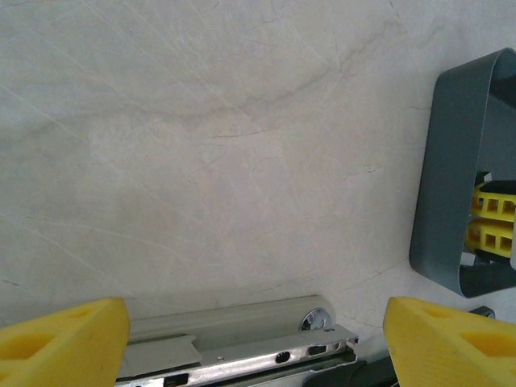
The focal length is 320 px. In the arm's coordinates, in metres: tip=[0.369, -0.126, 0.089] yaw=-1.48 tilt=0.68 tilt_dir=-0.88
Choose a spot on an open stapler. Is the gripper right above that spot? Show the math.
Open stapler: at (242, 352)
Where the gripper would land: (173, 258)
Error right in the picture ≈ 0.024 m
Error up in the picture ≈ -0.045 m
Picture right, in the arm's axes = (cos(yaw), sin(yaw)) = (cos(-1.48), sin(-1.48)) = (0.091, -0.996)
Picture up, in the arm's axes = (-sin(yaw), cos(yaw)) = (0.996, 0.091)
Move = error right * picture right + error up * picture up = 0.024 * (0.091, -0.996) + (-0.045) * (0.996, 0.091) = (-0.043, -0.028) m
Goal = tip + move = (0.369, -0.126) + (-0.043, -0.028) = (0.326, -0.154) m
Length of the move = sqrt((-0.043)^2 + (-0.028)^2) = 0.051 m
Lined up (within 0.02 m)? 0.051 >= 0.02, so no
